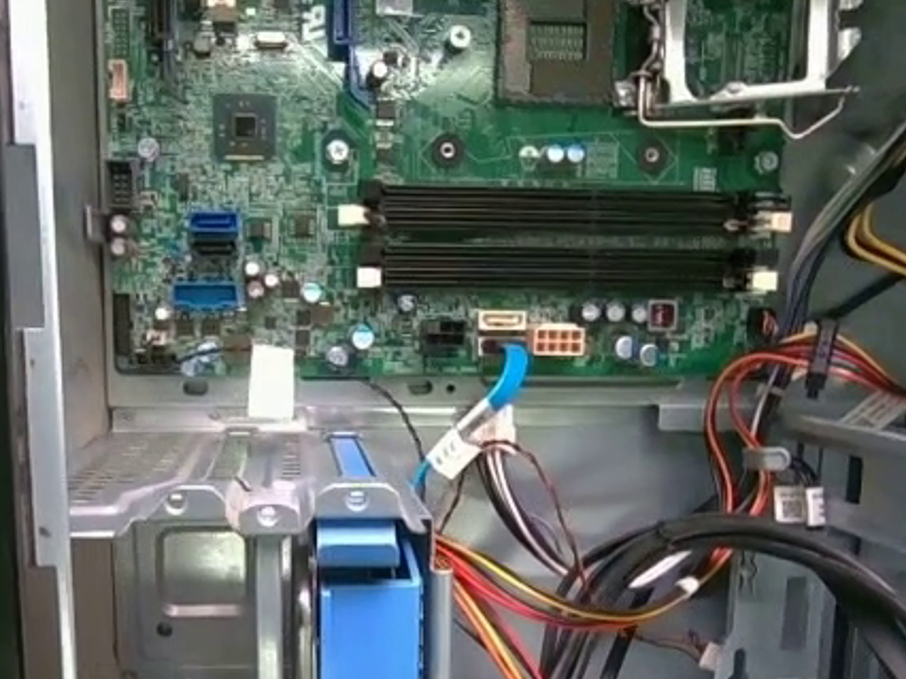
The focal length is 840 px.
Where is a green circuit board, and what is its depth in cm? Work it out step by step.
Position in the image: (230, 120)
Edge pixels: (105, 145), (779, 145)
Apparent size = 779 − 105 = 674 px
Actual size ≈ 24.8 cm
Distance = focal length × actual size ÷ apparent size = 840 × 24.8 ÷ 674 = 30.9 cm
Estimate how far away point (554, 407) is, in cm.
33.4
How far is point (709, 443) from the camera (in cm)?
31.8
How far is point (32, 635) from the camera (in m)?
0.161
